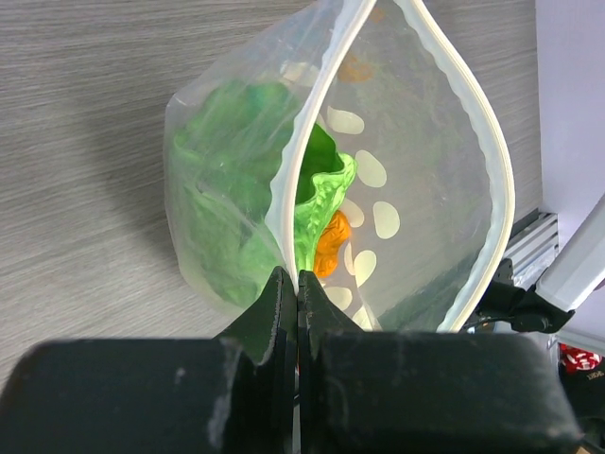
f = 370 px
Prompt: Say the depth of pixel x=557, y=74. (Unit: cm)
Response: 68.6 centimetres, roughly.

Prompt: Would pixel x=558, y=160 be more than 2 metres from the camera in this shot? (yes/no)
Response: No

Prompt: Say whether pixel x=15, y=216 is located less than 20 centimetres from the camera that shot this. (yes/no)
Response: No

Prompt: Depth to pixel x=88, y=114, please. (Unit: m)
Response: I'd estimate 0.290 metres.

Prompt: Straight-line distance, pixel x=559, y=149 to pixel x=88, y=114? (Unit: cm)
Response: I'd say 82.2 centimetres.

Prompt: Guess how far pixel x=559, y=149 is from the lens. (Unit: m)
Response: It's roughly 0.739 metres from the lens.

